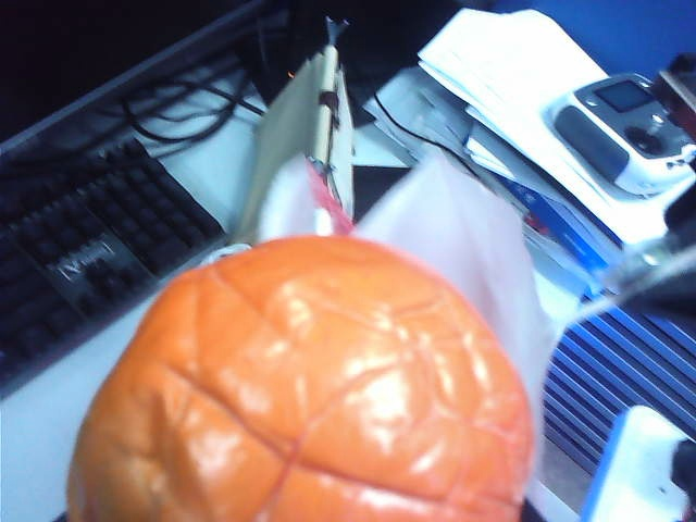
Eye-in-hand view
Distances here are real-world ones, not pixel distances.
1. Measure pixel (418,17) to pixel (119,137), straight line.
~37.4 cm
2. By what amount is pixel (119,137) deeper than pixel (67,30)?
~18.6 cm
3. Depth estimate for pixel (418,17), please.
~60.6 cm
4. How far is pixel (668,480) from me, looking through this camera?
~50.7 cm
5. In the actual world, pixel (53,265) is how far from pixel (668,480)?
~61.9 cm
